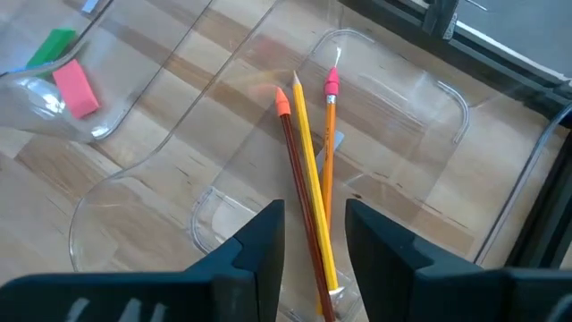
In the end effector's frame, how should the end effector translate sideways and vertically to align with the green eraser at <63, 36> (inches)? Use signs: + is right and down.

(-8.4, -2.8)

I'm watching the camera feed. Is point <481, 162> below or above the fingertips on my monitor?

above

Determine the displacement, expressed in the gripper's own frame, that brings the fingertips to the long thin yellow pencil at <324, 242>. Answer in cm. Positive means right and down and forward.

(1.4, 7.3, 8.2)

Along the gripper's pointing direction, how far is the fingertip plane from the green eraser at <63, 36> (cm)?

18.1

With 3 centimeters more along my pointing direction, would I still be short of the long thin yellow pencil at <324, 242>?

yes

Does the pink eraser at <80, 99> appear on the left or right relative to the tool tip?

left

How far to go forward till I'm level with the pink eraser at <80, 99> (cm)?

15.1

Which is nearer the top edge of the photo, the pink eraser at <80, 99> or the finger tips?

the pink eraser at <80, 99>

